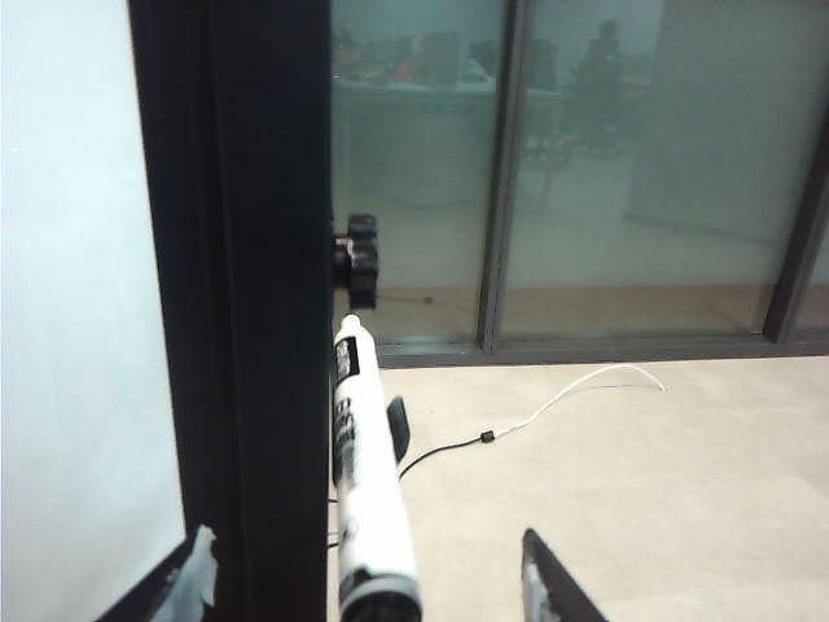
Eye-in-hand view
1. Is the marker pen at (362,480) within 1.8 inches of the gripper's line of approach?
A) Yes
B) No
A
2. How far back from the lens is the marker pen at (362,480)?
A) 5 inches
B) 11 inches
A
